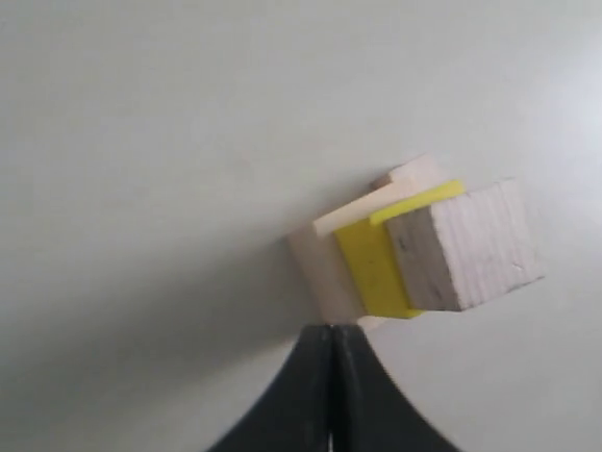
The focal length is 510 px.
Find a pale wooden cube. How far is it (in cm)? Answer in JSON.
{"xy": [463, 249], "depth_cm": 22.9}
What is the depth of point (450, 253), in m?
0.23
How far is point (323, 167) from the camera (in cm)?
41.5
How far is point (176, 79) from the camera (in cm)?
38.8
